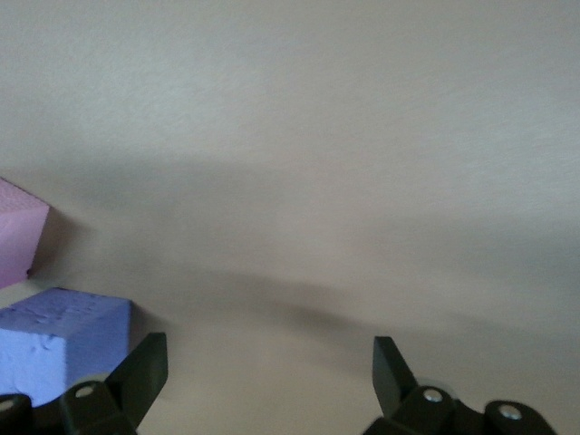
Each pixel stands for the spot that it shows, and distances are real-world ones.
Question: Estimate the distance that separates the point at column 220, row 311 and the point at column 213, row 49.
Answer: 16.9 centimeters

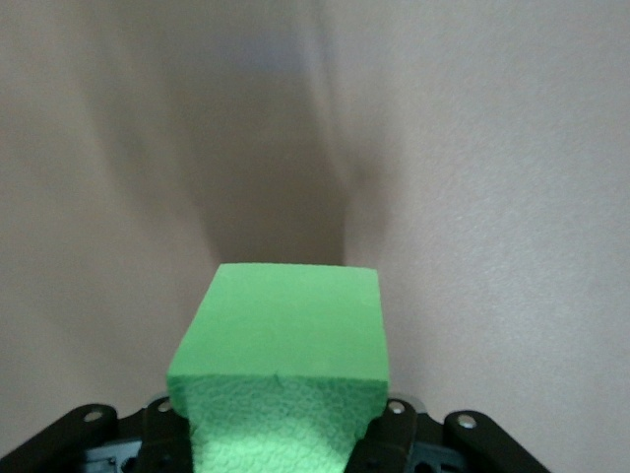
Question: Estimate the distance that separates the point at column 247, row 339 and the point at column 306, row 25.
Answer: 12.9 centimeters

